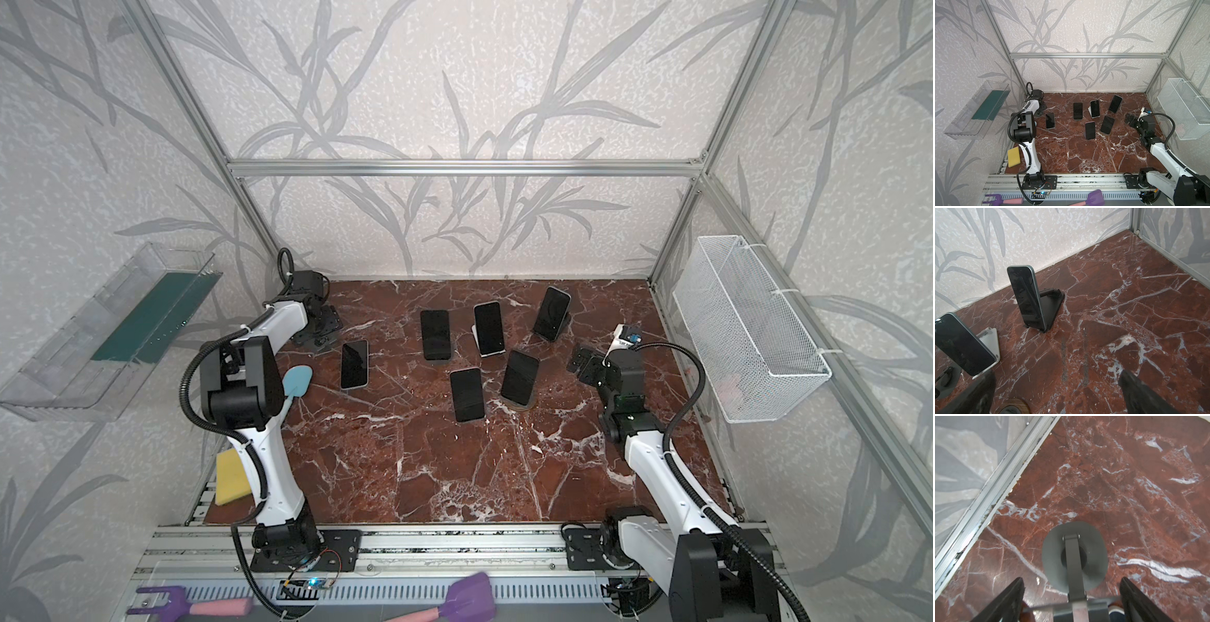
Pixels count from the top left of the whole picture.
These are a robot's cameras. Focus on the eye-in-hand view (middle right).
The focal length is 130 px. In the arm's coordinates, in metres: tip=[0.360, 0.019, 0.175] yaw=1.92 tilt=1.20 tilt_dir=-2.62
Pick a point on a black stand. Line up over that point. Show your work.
Black stand: pixel (1052, 306)
Spot straight below the gripper: (1093, 397)
Error right in the image ≈ -0.074 m
Error up in the image ≈ 0.198 m
Image right, in the arm's axes = (cos(yaw), sin(yaw)) = (cos(1.92), sin(1.92)) = (-0.342, 0.940)
Image up, in the arm's axes = (-sin(yaw), cos(yaw)) = (-0.940, -0.342)
Move = error right × image right + error up × image up = -0.074 × (-0.342, 0.940) + 0.198 × (-0.940, -0.342) = (-0.161, -0.137) m
Goal = tip + move = (0.360, 0.019) + (-0.161, -0.137) = (0.199, -0.118) m
Distance to move = √((-0.161)² + (-0.137)²) = 0.211 m
Lined up already (within 0.02 m)? 0.211 ≥ 0.02, so no
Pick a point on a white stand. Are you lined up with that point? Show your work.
White stand: pixel (993, 341)
Spot straight below the gripper: (1093, 397)
Error right in the image ≈ -0.254 m
Error up in the image ≈ 0.133 m
Image right, in the arm's axes = (cos(yaw), sin(yaw)) = (cos(1.92), sin(1.92)) = (-0.342, 0.940)
Image up, in the arm's axes = (-sin(yaw), cos(yaw)) = (-0.940, -0.342)
Move = error right × image right + error up × image up = -0.254 × (-0.342, 0.940) + 0.133 × (-0.940, -0.342) = (-0.038, -0.284) m
Goal = tip + move = (0.360, 0.019) + (-0.038, -0.284) = (0.322, -0.265) m
Distance to move = √((-0.038)² + (-0.284)²) = 0.287 m
Lined up (within 0.02 m)? 0.287 ≥ 0.02, so no
